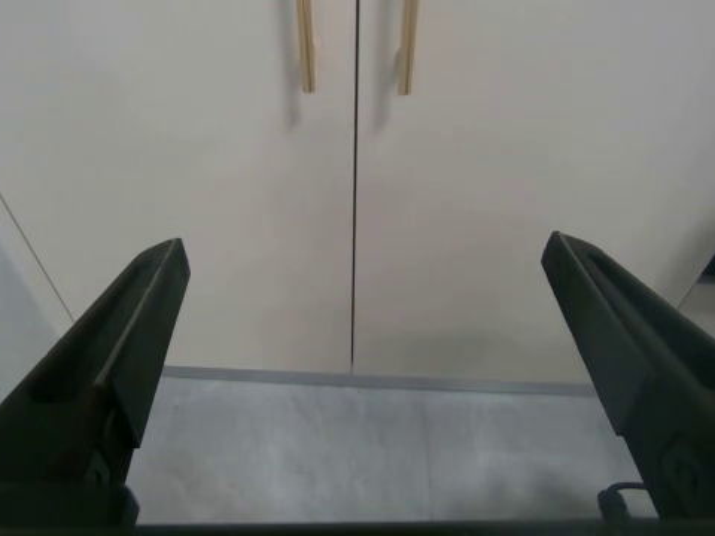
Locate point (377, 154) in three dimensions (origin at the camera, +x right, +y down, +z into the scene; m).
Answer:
(0.018, -0.106, 0.456)

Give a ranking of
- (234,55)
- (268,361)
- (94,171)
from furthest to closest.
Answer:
(268,361), (94,171), (234,55)

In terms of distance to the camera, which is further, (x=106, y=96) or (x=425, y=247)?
(x=425, y=247)

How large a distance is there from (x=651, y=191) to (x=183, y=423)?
689 mm

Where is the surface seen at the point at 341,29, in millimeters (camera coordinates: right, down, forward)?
(-12, -185, 380)

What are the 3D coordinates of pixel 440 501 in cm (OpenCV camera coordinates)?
(11.5, 32.6, 68.5)

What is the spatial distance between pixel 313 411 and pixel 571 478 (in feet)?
1.28

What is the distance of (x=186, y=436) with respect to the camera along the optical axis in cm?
73.0

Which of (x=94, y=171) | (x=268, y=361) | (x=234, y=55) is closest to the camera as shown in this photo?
(x=234, y=55)

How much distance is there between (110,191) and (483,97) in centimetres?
36.6

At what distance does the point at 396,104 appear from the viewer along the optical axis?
1.393ft

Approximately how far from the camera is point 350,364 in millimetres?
677

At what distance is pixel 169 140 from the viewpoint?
1.457 ft

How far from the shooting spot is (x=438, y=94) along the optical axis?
0.42 m

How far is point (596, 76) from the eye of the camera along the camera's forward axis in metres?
0.41

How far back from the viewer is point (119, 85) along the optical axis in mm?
408

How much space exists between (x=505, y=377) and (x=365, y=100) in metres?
0.46

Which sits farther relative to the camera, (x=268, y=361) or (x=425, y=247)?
(x=268, y=361)

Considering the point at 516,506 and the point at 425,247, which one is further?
the point at 516,506

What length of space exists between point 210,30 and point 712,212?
0.51 m

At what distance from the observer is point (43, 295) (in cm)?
58.4

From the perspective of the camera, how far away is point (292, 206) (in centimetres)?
49.5

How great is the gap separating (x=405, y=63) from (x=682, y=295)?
0.44 m
